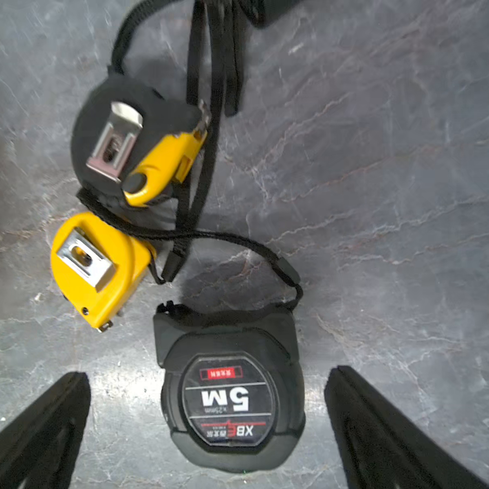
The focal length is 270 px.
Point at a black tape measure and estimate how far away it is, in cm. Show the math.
Pixel: (233, 394)
Opposite edges: (162, 391), (302, 377)
Apparent size = sqrt((302 - 162)^2 + (391 - 377)^2) = 141 px
True size: about 6.6 cm
Depth = focal length * true size / apparent size = 270 * 6.6 / 141 = 12.6 cm
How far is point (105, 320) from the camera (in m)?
0.17
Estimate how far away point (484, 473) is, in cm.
13.9
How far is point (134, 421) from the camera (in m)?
0.18
